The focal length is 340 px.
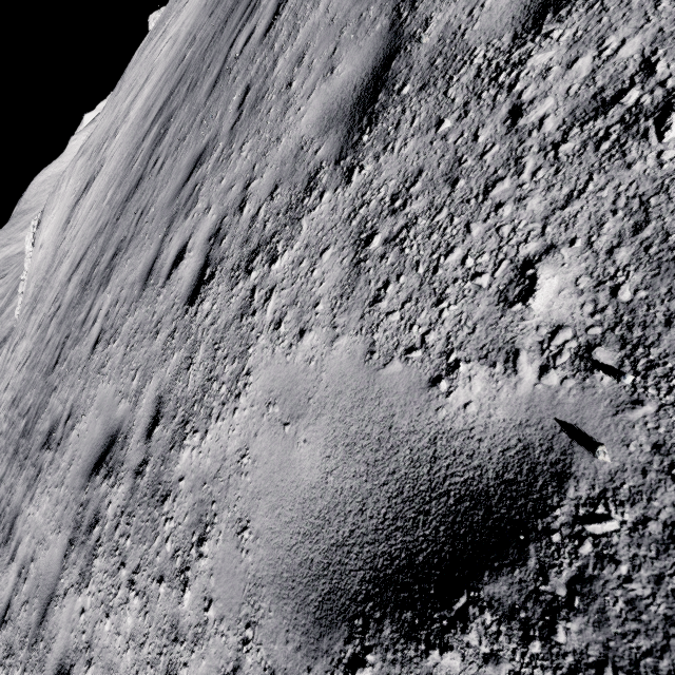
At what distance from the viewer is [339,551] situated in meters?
1.33

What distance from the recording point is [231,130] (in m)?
4.31

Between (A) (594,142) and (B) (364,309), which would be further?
(B) (364,309)

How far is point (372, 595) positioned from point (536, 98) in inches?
77.0

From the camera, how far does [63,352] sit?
8469 mm

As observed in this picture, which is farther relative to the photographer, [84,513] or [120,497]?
[84,513]

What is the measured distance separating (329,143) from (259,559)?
2.55 meters

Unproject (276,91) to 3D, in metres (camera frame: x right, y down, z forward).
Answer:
(-0.63, -2.58, 3.53)

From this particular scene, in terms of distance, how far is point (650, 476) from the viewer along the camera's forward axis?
0.80 m

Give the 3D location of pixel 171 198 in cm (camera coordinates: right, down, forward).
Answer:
(-275, -229, 558)

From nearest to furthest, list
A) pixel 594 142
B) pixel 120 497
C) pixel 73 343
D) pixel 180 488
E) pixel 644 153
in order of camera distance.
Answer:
pixel 644 153 < pixel 594 142 < pixel 180 488 < pixel 120 497 < pixel 73 343

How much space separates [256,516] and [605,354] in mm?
1651

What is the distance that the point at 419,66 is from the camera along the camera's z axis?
1.90 meters

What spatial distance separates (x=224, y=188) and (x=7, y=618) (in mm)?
6552

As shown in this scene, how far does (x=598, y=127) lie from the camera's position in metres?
1.12

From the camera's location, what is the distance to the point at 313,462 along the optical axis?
1566mm

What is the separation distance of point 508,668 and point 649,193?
1353mm

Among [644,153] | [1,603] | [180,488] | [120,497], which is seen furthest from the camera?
[1,603]

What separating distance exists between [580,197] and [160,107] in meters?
14.4

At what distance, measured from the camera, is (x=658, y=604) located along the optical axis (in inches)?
29.0

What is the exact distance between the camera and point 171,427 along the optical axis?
2.79 metres

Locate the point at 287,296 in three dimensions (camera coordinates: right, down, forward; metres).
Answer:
(-0.32, -0.26, 2.15)

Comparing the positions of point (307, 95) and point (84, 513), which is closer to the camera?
point (307, 95)
